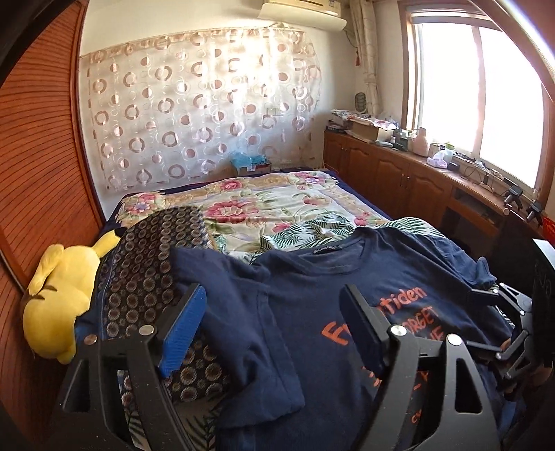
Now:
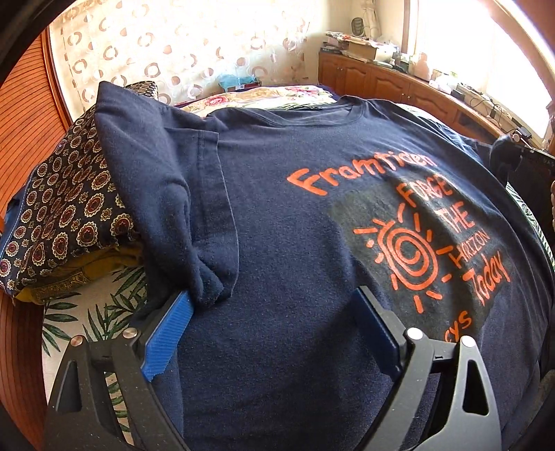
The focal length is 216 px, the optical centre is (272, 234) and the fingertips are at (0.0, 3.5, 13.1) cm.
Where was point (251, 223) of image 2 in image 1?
[302, 368]
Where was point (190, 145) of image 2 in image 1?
[251, 296]
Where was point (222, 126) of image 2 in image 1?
[267, 272]
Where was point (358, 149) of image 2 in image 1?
[368, 297]
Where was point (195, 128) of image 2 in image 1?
[250, 278]
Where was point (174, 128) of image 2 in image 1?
[235, 277]
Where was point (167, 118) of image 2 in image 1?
[228, 268]
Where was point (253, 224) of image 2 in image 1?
[304, 368]
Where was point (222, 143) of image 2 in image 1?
[271, 293]
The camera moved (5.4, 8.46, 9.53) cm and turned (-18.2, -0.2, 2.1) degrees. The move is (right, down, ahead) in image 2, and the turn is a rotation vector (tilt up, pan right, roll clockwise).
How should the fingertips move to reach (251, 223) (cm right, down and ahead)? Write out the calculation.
Same point in image 1: (302, 368)
Lens distortion: too large to triangulate
Depth ≈ 14.8 cm
Right of the camera = (x - centre x) × depth / focal length = (251 - 272) × 14.8 / 216 = -1.4 cm
Down from the camera = (y - centre y) × depth / focal length = (223 - 234) × 14.8 / 216 = -0.8 cm
Offset = (right, down, depth) - fingertips = (-1.4, -0.8, 14.8) - (0.0, 3.5, 13.1) = (-1.4, -4.3, 1.7) cm
Between the fingers? no
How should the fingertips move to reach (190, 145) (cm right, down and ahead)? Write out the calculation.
Same point in image 1: (251, 296)
Lens distortion: too large to triangulate
Depth ≈ 19.1 cm
Right of the camera ≈ -8.2 cm
Down from the camera ≈ -8.8 cm
Offset = (right, down, depth) - fingertips = (-8.2, -8.8, 19.1) - (0.0, 3.5, 13.1) = (-8.2, -12.3, 6.0) cm
Between the fingers? no
